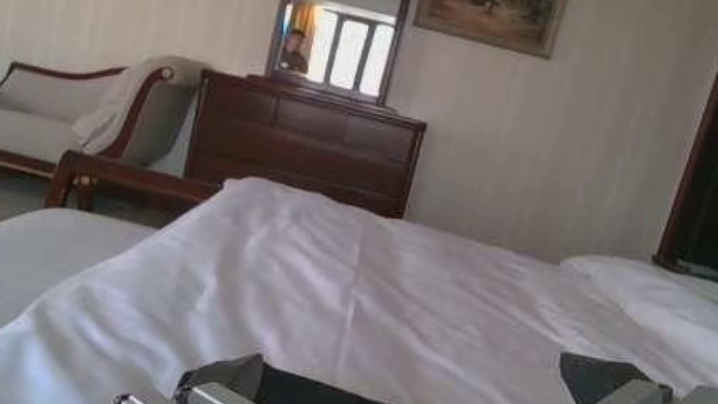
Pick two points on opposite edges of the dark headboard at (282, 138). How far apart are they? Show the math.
Real size ≈ 111.9 cm
Opposite edges: (197, 123), (415, 163)
Size in the image = √((415 − 197)² + (163 − 123)²) = 222 px
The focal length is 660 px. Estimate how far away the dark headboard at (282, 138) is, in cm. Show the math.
Distance = focal length × real size / size in the image = 660 × 111.9 / 222 = 332.7 cm
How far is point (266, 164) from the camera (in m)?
3.315
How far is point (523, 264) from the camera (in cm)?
172.3
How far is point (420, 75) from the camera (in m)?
3.697
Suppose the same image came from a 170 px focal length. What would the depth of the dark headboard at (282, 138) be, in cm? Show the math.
Distance = focal length × real size / size in the image = 170 × 111.9 / 222 = 85.7 cm
